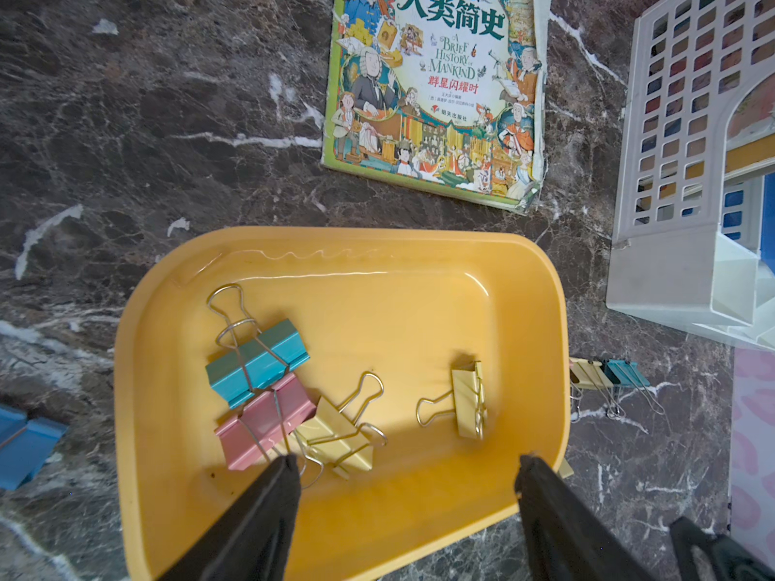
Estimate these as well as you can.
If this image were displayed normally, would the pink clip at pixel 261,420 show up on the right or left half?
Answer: left
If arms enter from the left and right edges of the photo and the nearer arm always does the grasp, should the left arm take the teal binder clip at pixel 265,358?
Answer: yes
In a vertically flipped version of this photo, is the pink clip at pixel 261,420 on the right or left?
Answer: left
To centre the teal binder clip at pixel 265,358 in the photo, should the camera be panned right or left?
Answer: left
